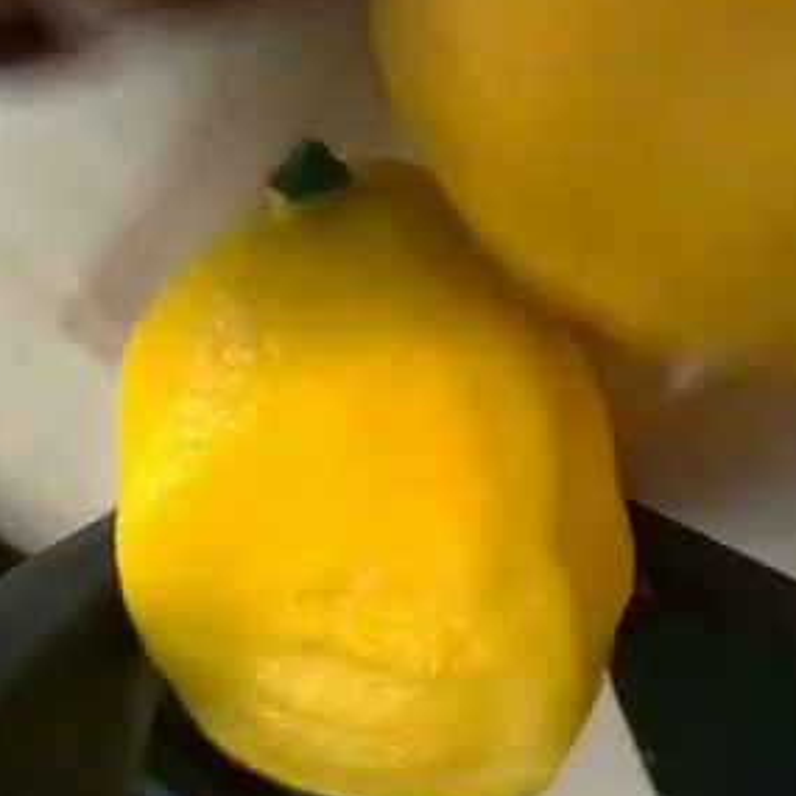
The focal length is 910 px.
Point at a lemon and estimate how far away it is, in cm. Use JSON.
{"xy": [372, 534], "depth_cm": 6.6}
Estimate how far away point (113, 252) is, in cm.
11.2
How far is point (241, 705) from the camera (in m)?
0.073
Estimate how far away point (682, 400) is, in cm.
9.3
